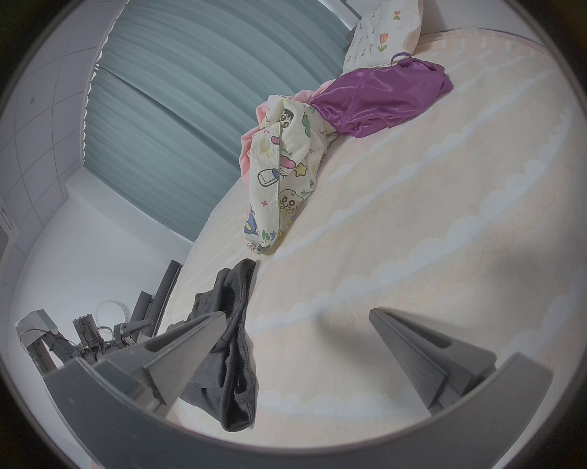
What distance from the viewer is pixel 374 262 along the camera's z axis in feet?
0.353

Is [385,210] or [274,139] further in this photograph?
[274,139]

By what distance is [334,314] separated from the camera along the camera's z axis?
0.108 m

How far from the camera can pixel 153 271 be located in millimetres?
1876

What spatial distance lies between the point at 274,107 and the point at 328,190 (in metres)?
0.156

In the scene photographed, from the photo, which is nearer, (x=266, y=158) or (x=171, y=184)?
(x=266, y=158)

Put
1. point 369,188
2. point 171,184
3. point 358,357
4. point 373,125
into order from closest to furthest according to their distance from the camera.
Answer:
point 358,357 → point 369,188 → point 373,125 → point 171,184

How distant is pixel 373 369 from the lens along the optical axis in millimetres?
70

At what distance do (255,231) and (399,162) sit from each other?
0.204 m

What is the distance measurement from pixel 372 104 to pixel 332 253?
8.06 inches

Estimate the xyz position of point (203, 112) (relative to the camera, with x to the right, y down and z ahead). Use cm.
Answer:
(-85.0, -114.4, 113.9)

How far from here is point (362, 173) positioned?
0.167 metres

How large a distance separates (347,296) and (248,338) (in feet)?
0.433

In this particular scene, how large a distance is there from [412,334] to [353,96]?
0.850ft

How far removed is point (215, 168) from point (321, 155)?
1.720 meters

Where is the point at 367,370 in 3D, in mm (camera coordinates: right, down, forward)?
(44, 82, 72)

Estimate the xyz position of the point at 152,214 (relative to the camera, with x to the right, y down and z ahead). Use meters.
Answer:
(-2.224, -0.319, 1.980)

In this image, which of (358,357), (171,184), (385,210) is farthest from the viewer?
(171,184)

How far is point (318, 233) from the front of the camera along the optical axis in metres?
0.170

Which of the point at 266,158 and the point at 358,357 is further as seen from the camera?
the point at 266,158

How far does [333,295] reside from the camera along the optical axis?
0.388 feet

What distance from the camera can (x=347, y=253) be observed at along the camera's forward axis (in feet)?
0.425

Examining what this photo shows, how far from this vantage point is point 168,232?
2192 millimetres
